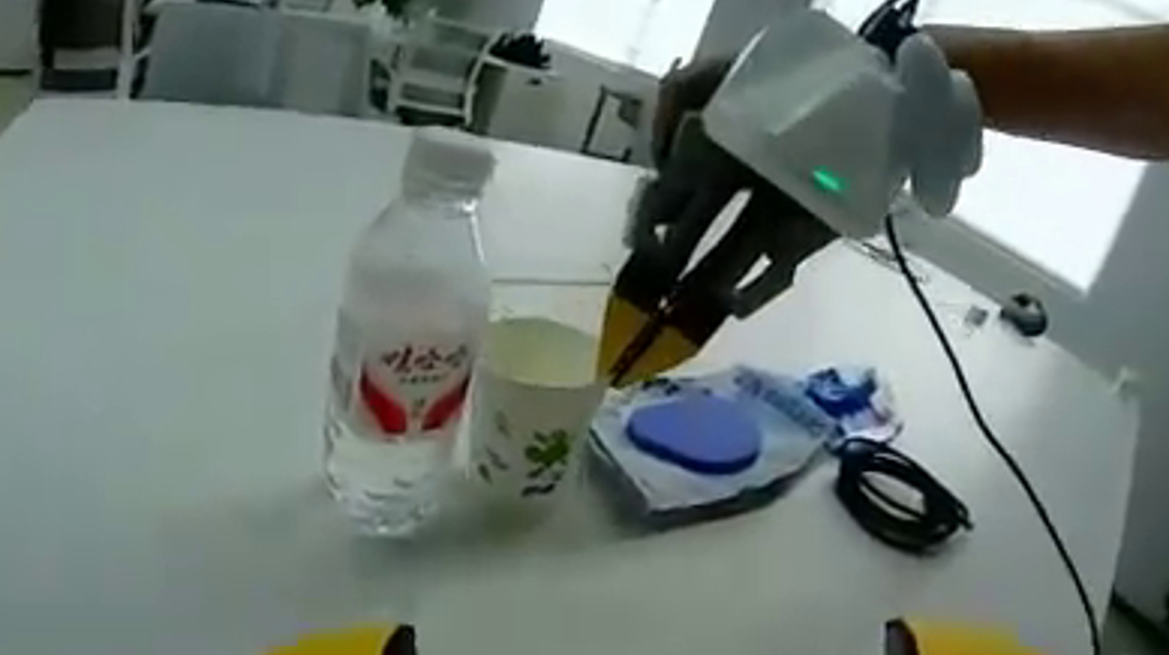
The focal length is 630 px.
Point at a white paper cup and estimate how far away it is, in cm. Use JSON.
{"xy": [536, 389], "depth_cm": 27.1}
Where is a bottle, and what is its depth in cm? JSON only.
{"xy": [410, 325], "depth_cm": 21.5}
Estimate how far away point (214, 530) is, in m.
0.22
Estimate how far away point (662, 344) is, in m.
0.29
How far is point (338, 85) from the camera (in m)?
0.99
